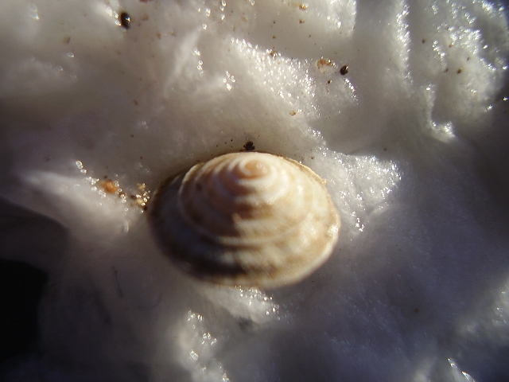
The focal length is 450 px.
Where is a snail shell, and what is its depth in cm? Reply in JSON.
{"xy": [246, 220], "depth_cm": 3.3}
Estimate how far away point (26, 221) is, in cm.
3.5
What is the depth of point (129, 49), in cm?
3.4
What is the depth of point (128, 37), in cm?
3.4
